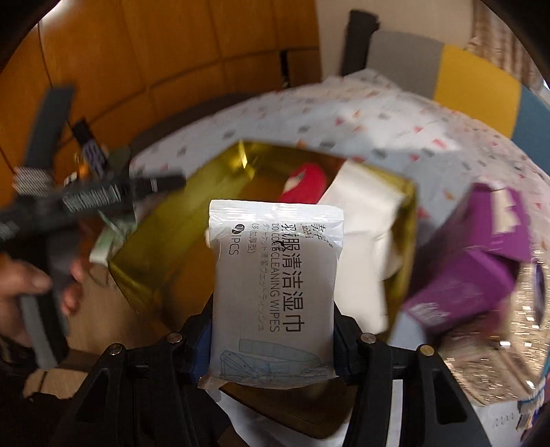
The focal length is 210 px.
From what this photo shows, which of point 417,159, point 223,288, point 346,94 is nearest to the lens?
point 223,288

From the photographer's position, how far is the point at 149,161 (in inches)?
18.03

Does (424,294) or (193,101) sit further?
(193,101)

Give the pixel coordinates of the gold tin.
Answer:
(404, 220)

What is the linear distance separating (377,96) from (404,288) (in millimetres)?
574

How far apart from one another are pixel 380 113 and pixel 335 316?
52.6cm

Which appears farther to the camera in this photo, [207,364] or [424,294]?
[424,294]

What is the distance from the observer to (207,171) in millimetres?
288

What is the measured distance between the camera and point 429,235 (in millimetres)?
224

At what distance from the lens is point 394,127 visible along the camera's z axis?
37.3 centimetres

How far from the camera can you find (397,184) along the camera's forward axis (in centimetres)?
22.4

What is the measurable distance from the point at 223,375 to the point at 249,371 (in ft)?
0.037

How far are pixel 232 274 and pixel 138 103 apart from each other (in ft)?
3.236

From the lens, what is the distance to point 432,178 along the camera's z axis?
0.285 meters

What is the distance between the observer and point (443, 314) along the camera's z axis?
5.12 inches

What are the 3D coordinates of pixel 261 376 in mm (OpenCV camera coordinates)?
(-4, 57, 75)

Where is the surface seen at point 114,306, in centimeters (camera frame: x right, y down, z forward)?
(-79.1, 33.4, 81.9)

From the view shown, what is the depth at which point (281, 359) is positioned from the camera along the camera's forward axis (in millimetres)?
79
